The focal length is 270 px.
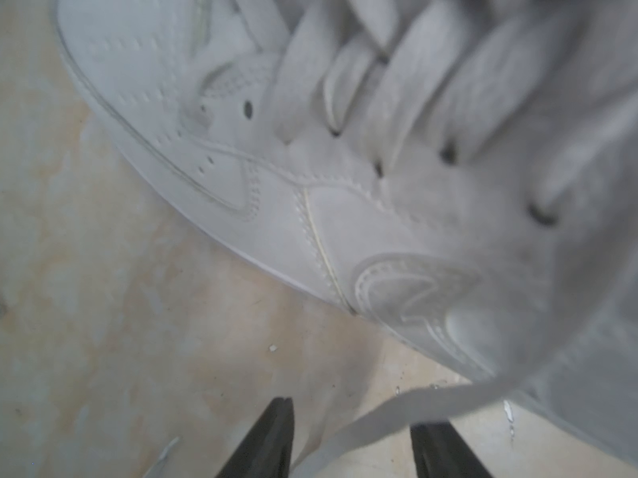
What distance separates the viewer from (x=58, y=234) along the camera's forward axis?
0.506ft

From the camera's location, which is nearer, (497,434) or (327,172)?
(327,172)

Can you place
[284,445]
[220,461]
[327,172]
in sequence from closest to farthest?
[327,172], [284,445], [220,461]

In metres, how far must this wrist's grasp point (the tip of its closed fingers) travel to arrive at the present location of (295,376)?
0.042

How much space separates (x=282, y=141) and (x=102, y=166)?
0.133 m

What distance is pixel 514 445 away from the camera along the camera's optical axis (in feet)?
0.353

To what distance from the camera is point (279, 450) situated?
74 millimetres

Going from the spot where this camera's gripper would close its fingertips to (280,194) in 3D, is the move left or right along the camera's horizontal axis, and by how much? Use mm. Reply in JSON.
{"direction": "left", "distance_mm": 19}

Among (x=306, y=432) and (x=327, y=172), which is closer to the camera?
(x=327, y=172)

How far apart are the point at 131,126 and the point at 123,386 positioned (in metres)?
0.127

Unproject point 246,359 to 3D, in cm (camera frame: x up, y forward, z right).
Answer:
(-5.6, 13.3, -3.5)

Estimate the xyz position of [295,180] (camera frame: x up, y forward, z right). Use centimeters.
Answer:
(1.3, 6.5, -0.5)

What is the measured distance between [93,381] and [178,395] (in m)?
0.049

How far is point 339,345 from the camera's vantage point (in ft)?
0.406

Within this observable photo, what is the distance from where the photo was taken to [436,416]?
0.262 ft

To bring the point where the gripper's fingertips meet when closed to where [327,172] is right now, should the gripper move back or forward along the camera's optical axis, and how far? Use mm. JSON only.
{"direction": "back", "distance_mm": 33}

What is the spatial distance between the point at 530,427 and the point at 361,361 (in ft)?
0.259

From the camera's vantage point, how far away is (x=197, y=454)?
0.451ft

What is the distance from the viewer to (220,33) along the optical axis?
0.216 ft

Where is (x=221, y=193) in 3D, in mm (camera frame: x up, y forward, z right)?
(12, 84, -29)

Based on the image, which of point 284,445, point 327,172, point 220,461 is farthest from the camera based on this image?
point 220,461

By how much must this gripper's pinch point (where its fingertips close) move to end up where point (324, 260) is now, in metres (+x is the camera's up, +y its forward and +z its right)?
(0.050, -0.020, -0.007)

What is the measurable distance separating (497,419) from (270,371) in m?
0.106

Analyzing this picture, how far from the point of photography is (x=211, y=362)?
13.7cm

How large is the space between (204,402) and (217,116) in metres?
0.129

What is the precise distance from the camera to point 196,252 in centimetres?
13.9

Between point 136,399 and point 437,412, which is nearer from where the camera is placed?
point 437,412
